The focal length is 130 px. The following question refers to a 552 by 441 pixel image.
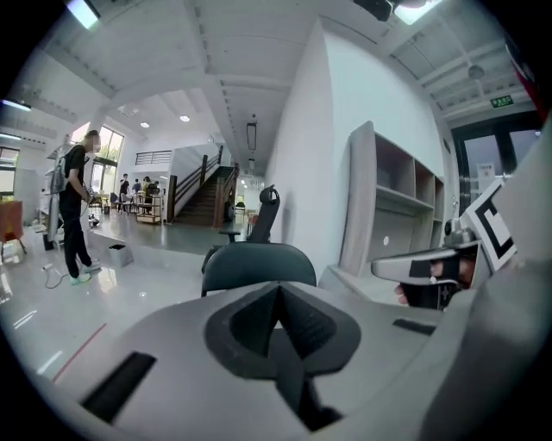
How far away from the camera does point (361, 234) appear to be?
1.370ft

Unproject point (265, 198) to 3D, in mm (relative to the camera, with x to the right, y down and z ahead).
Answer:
(-106, -195, 1129)

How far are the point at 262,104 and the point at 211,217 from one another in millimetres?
2824

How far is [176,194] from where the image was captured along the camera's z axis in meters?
2.955

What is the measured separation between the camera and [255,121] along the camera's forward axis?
236.3 cm

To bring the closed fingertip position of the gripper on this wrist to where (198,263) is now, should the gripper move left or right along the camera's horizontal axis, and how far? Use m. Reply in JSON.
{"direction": "left", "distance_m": 0.931}

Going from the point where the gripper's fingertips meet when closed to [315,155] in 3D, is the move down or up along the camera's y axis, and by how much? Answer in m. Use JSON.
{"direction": "up", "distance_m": 0.412}

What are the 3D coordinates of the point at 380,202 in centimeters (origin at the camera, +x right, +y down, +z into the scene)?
(48.6, -8.4, 51.6)

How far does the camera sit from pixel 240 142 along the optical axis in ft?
10.670

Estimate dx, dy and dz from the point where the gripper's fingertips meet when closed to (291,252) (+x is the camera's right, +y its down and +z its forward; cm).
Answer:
(4.9, 7.2, 38.7)

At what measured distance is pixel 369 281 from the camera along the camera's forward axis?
1.270ft

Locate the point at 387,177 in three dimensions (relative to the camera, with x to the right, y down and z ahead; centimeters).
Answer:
(55.5, -21.6, 52.3)

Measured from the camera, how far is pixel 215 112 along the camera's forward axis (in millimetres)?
1790

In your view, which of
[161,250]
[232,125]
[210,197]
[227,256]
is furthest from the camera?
[210,197]

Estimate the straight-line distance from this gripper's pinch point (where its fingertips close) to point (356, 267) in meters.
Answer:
0.439

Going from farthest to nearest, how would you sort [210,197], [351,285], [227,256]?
[210,197] → [227,256] → [351,285]

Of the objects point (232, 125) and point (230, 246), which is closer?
point (230, 246)

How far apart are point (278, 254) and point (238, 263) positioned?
15.2 centimetres

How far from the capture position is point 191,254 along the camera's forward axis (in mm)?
1367

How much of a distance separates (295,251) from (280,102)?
8.190 ft

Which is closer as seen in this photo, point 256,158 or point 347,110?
point 347,110

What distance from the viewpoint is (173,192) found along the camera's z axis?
282.6 centimetres

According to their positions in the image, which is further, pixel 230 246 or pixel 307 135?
pixel 307 135

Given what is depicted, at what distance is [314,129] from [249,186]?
4.255 m

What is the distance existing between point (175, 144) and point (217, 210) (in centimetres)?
334.9

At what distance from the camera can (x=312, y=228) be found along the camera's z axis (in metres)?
0.651

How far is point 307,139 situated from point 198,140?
15.808 feet
